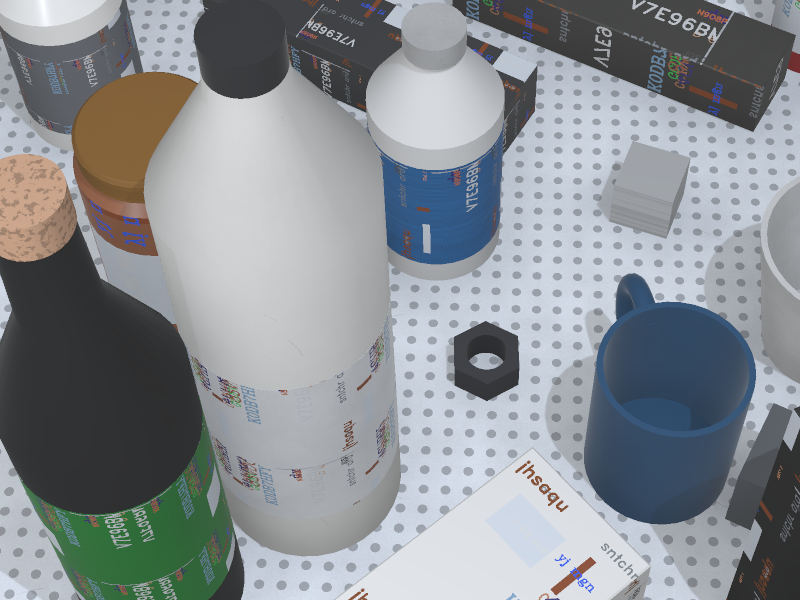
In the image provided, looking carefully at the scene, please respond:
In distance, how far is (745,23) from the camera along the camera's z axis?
0.887 m

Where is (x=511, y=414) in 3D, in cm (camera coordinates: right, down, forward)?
(5.5, 5.7, 79.7)

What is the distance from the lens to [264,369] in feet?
2.021

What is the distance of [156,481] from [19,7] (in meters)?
0.319

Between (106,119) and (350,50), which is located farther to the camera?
(350,50)

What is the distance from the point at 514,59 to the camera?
873 millimetres

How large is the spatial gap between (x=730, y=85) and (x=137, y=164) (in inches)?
13.63

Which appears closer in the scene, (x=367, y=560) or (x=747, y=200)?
(x=367, y=560)

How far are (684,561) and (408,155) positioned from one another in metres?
0.231

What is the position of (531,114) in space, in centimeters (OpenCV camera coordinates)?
(7.4, -10.4, 90.1)

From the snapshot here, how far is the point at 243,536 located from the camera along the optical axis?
76.5cm

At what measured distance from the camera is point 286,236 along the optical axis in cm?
55.8

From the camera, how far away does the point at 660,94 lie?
35.75 inches

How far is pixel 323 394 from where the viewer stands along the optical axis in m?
0.638

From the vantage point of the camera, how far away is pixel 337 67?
2.915 feet

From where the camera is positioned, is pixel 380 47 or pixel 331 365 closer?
pixel 331 365

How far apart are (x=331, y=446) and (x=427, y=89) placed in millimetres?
177
